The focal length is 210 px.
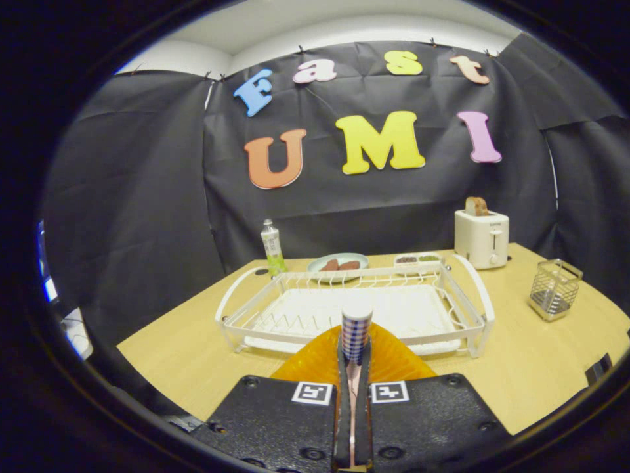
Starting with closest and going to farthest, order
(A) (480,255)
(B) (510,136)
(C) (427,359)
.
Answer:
(C) (427,359)
(A) (480,255)
(B) (510,136)

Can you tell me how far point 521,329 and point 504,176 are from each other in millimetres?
845

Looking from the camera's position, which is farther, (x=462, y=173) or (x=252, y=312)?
(x=462, y=173)

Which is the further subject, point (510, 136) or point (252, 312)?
point (510, 136)

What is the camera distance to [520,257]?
0.432 m

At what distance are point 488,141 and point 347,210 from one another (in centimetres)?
77.1

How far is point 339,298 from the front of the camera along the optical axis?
1.530ft

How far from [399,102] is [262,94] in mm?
687

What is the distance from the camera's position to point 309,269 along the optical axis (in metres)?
0.694

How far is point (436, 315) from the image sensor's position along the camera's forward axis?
1.021ft

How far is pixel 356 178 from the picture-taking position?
0.820m

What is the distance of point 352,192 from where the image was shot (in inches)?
32.89

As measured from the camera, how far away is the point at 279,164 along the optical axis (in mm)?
891

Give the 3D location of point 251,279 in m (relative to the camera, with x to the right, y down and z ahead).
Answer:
(-0.231, 0.171, 0.721)

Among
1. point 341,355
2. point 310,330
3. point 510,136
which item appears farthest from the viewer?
point 510,136

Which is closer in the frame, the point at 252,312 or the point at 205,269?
the point at 252,312

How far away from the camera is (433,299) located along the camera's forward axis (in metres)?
0.371

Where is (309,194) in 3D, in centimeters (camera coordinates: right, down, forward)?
(-2.8, -20.4, 88.2)

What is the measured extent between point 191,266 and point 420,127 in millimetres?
1249

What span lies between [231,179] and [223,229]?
0.286 meters

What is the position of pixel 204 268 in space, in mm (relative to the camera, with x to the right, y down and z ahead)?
(-561, 172, 941)

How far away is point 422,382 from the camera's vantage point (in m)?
0.055

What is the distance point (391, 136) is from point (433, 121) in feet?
0.730
